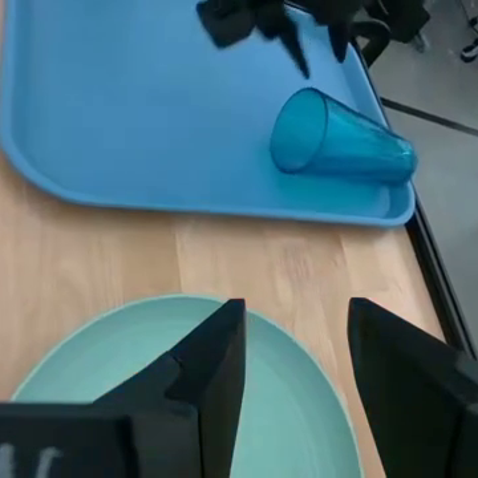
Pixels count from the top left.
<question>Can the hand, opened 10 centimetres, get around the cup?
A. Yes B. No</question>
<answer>A.</answer>
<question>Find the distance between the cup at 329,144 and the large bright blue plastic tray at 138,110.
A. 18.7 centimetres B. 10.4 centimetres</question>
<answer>A.</answer>
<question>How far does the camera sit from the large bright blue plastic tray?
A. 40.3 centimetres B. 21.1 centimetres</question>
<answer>A.</answer>
